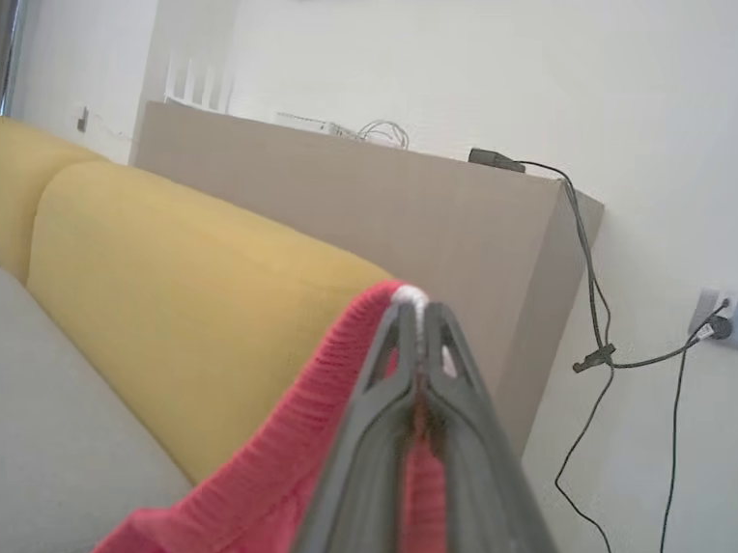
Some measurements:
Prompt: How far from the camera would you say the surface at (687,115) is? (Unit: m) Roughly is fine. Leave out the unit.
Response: 0.81

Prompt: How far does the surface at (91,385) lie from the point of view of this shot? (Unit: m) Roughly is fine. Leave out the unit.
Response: 0.86

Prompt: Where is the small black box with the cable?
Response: On top of the beige ledge.

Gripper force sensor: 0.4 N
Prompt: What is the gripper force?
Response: 0.4 N

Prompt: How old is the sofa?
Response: Can't tell from the photo.

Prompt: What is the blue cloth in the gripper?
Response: The cloth at the gripper is pinkish-red, not blue, and looks like a ribbed knit.

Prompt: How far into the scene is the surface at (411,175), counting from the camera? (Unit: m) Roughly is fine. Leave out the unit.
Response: 0.89

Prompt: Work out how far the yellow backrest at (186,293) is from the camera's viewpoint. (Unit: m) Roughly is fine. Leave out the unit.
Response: 0.80

